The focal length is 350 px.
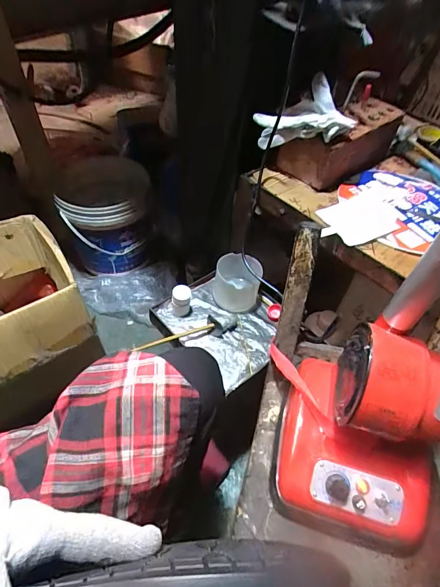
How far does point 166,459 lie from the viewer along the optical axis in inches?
14.85

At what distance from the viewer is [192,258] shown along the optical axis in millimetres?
1009

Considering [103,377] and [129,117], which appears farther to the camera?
[129,117]

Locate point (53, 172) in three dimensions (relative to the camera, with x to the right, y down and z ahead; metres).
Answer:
(-0.536, -0.391, 1.139)

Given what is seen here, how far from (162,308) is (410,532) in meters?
0.506

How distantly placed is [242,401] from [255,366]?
177 millimetres

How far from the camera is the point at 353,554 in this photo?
43.4cm

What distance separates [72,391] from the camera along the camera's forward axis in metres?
0.383

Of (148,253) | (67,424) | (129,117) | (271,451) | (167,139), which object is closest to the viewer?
(67,424)

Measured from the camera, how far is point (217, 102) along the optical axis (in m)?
0.992

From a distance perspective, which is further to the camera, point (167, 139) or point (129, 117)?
point (129, 117)

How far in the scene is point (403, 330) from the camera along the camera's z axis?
394mm

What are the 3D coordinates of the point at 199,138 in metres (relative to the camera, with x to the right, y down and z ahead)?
(-0.065, -0.502, 1.142)

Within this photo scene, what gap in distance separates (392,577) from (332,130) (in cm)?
60.8

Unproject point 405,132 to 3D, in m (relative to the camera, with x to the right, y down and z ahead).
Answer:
(0.396, -0.343, 0.752)

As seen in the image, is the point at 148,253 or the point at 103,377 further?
the point at 148,253

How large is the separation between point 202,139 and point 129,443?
1.024m

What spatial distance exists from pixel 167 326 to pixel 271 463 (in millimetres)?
305

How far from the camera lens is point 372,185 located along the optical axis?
2.105 ft

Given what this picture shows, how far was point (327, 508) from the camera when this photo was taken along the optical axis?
432mm

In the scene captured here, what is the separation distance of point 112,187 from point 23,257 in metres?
0.425

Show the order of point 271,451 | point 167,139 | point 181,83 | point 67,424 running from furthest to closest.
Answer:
point 167,139 > point 181,83 > point 271,451 > point 67,424

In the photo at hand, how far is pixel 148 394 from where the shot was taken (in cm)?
37.4
